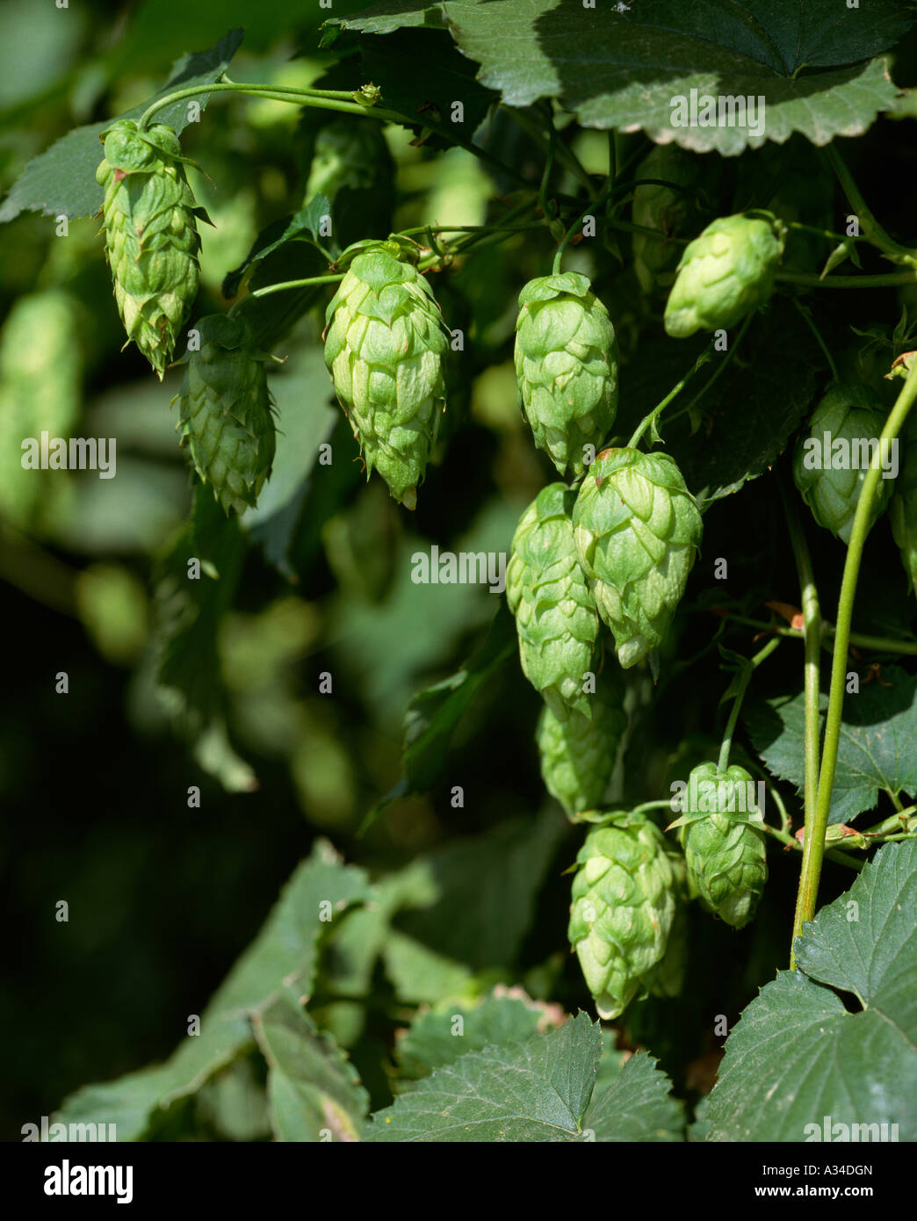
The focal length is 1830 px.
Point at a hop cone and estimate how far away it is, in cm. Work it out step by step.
Position in the image: (388, 364)
Endpoints: (374, 242), (406, 506)
Apparent size = sqrt((406 - 374)**2 + (506 - 242)**2) = 266 px
Physical size ~ 4.1 cm
Distance from the camera = focal length * physical size / apparent size = 1830 * 4.1 / 266 = 28.2 cm
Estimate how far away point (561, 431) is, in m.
0.28
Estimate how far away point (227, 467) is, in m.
0.29
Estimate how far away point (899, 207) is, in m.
0.35
